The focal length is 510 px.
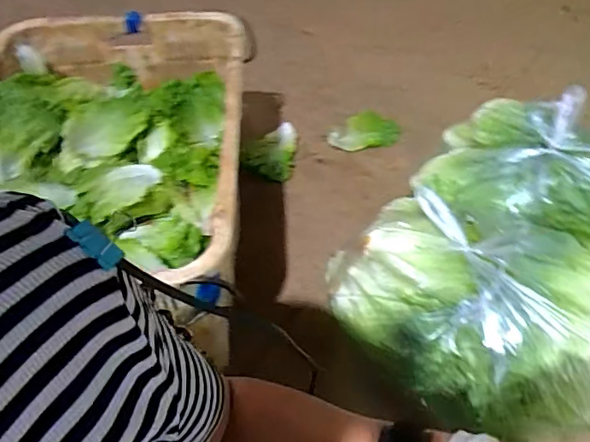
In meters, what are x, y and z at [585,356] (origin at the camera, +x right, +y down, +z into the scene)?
(0.381, 0.177, 0.673)

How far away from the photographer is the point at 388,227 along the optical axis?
0.769m

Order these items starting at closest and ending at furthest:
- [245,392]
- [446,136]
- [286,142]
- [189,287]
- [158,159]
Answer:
[245,392], [189,287], [158,159], [446,136], [286,142]

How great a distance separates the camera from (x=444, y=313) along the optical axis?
734 mm

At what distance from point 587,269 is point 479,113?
38.1 centimetres

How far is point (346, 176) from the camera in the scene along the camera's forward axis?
3.955ft

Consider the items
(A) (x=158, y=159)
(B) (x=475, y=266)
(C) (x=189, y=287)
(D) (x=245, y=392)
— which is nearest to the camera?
(D) (x=245, y=392)

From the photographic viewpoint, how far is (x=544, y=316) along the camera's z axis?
2.239ft

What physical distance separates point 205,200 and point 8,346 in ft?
2.194

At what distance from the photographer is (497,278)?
2.313ft

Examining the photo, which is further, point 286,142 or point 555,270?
point 286,142

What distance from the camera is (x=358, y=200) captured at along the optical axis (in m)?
1.166

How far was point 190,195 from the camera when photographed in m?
0.859

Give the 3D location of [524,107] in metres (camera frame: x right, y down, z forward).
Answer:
(0.413, -0.205, 0.911)

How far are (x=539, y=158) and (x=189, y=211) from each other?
603mm

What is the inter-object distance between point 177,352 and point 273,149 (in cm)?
99.2

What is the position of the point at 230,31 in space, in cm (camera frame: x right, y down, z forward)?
(-12.6, -36.8, 99.0)

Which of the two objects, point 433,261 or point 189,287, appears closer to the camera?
point 189,287

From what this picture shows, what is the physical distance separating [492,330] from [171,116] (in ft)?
2.113

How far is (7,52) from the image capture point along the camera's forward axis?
0.973 metres

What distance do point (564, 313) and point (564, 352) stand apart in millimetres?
51

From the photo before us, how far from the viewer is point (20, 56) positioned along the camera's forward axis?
38.93 inches

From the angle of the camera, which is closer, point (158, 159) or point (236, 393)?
point (236, 393)
